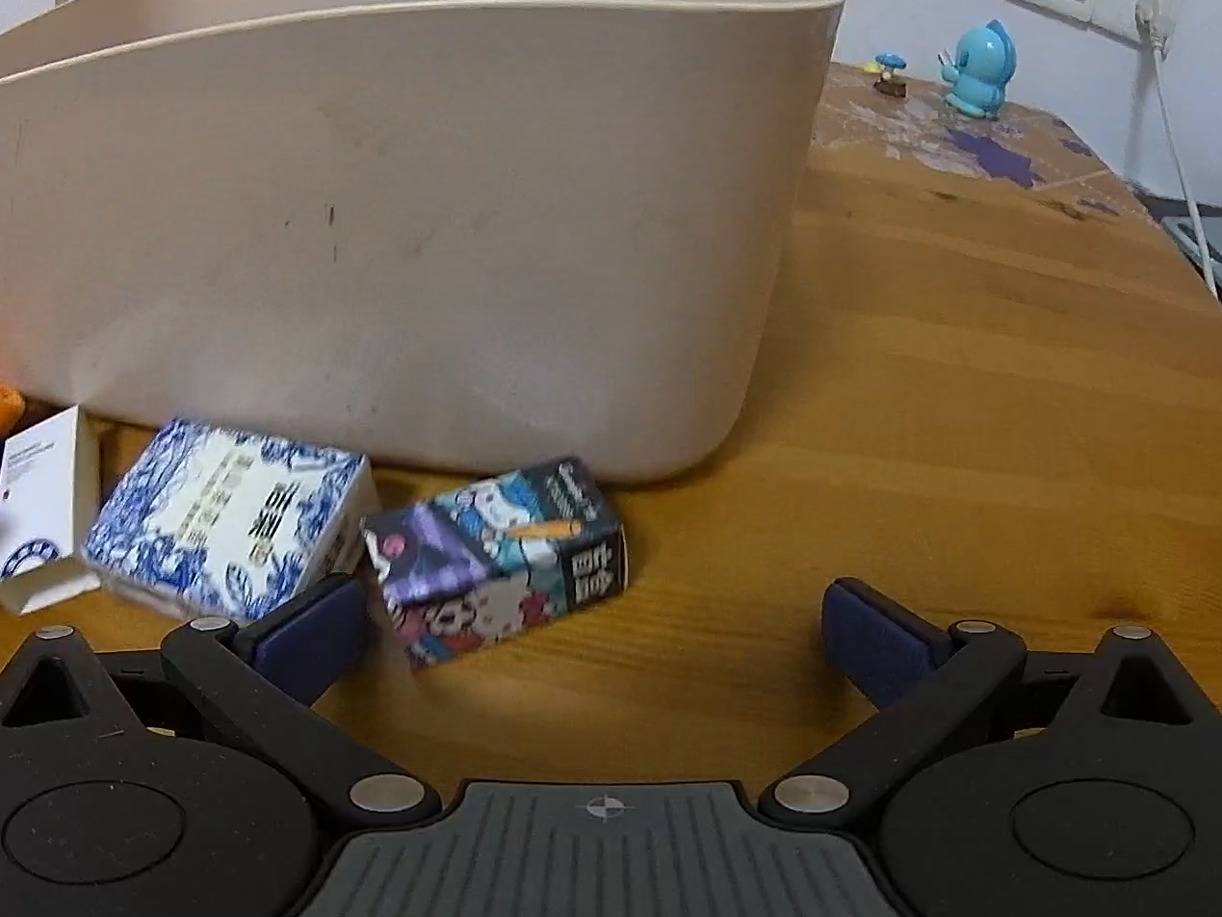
[request] Where would you grab the white box at (45, 512), its right or left side, to pull it out toward the nearest side edge of the image?
[reply] left
[request] If the camera were level and pointing due south, would the white box at (45, 512) be toward the east or west?
[reply] east
